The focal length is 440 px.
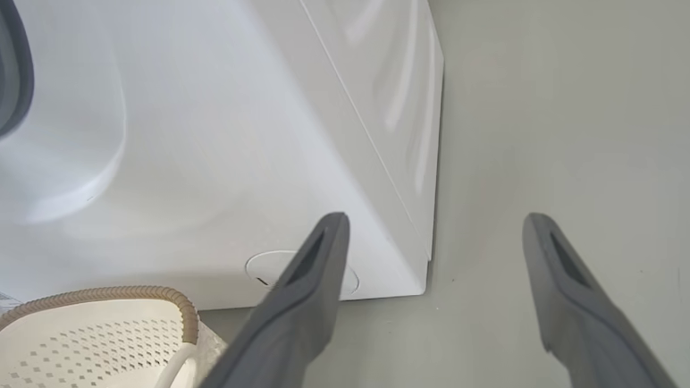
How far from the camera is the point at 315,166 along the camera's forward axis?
300 millimetres

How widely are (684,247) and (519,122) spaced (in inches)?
9.37

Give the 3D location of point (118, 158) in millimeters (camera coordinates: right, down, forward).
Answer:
(-155, -26, 330)

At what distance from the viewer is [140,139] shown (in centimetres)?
30.5

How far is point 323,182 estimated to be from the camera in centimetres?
31.4

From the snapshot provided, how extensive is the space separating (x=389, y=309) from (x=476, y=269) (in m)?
0.100

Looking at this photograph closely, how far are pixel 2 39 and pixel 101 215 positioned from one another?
6.30 inches

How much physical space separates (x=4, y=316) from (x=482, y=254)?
48.2cm

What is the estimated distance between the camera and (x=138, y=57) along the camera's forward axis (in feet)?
0.817

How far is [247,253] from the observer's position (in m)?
0.419

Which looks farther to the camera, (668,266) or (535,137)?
(535,137)

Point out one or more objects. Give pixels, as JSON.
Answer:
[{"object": "grey rubber ring", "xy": [2, 38]}, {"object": "round cover", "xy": [269, 269]}]

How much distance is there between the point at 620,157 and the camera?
1.445ft

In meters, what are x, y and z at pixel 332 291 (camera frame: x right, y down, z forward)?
(-0.002, 0.019, 0.091)

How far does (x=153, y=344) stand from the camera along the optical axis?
0.520 m

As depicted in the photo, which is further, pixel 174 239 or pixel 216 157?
pixel 174 239

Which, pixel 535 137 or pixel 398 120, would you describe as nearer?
pixel 398 120

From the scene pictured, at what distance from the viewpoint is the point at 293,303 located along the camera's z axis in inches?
3.12
